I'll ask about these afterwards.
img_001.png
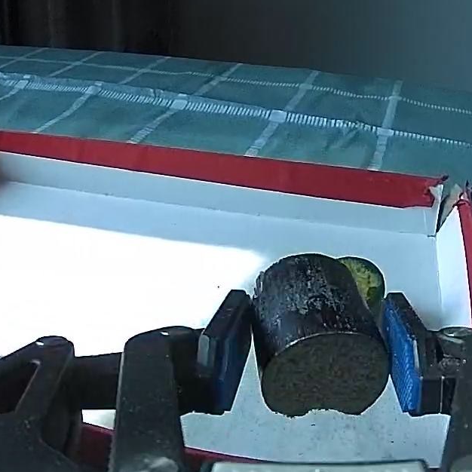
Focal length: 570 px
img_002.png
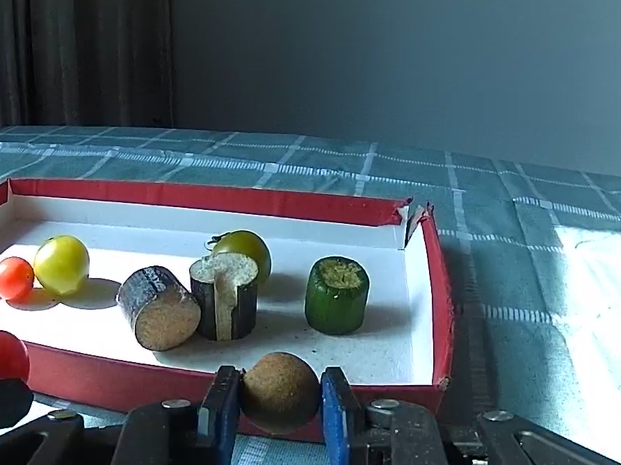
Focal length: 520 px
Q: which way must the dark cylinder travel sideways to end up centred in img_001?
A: Left
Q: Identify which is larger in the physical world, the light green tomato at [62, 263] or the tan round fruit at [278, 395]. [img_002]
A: The light green tomato
